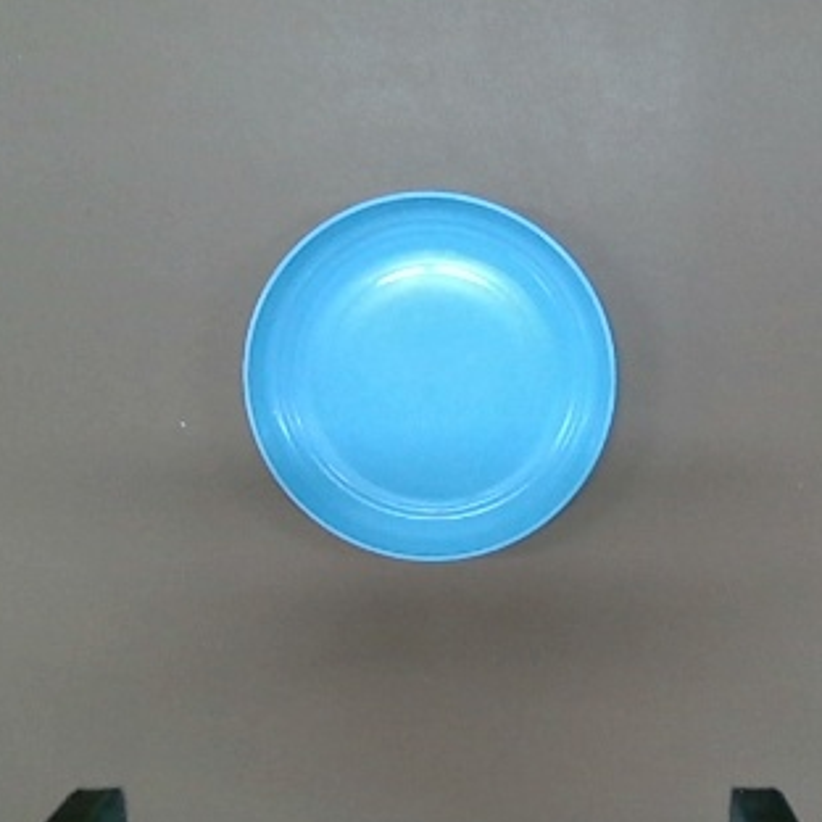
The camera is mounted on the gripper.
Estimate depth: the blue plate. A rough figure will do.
556 mm or so.
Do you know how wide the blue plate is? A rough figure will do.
That'd be about 198 mm.
